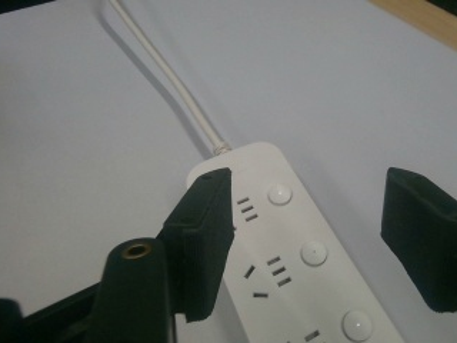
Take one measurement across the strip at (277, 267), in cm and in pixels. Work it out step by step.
True size ≈ 6.6 cm
Opposite edges: (231, 298), (332, 233)
Size in the image = √((332 - 231)² + (298 - 233)²) = 120 px
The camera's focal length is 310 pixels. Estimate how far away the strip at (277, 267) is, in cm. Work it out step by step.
Distance from the camera = focal length · true size / size in the image = 310 · 6.6 / 120 = 17.1 cm
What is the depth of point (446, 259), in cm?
7.3
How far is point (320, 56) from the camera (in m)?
0.322
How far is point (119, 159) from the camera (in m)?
0.246
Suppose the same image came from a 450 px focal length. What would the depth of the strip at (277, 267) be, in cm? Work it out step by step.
Distance from the camera = focal length · true size / size in the image = 450 · 6.6 / 120 = 24.8 cm
